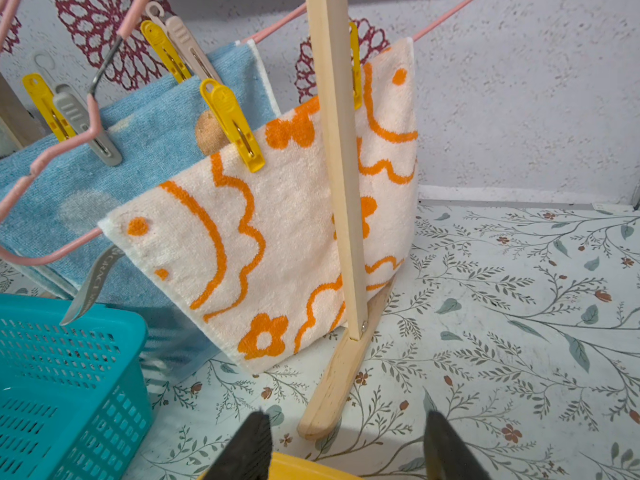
far object the spot at pixel (265, 160) vs the spot at pixel (166, 172) ... spot at pixel (166, 172)
d(the spot at pixel (253, 207), the spot at pixel (265, 160)) (inches) ... 1.3
measured depth of the spot at pixel (436, 135) (inches) ... 19.9
the spot at pixel (253, 207) camera depth (inches) ... 9.3
the spot at pixel (379, 170) or the spot at pixel (21, 124) farther away ... spot at pixel (21, 124)
